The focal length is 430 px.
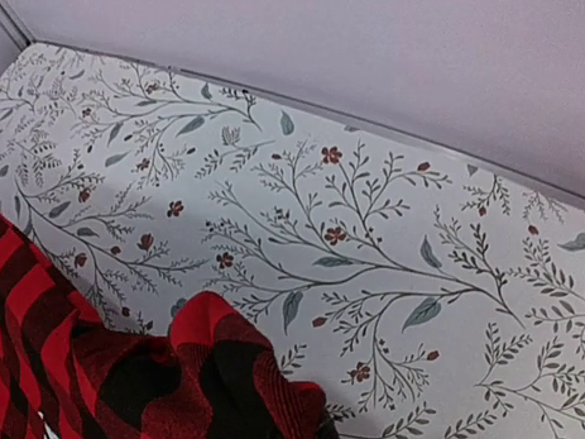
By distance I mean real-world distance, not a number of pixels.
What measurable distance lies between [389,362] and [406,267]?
7.1 centimetres

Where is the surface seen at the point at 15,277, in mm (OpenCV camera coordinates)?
(-225, 49, 299)

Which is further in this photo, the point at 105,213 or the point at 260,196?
the point at 105,213

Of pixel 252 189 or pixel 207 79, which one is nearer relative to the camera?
pixel 252 189

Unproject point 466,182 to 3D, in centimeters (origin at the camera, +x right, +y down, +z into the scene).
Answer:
(14.1, -2.9, 32.7)

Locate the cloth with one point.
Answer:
[182,397]

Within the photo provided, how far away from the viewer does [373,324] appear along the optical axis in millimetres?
294

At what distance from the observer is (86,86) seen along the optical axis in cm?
50.0

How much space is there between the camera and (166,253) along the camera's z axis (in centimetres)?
35.7

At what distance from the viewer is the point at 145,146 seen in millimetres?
422

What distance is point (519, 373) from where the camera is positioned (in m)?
0.254

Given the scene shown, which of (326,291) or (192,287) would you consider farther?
(192,287)

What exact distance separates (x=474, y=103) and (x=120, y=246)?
322mm

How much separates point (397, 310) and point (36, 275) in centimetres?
27.7

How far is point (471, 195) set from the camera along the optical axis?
32.1 cm

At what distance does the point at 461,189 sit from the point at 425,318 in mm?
109

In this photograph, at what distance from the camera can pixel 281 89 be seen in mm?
413

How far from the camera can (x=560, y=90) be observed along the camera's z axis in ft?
0.775
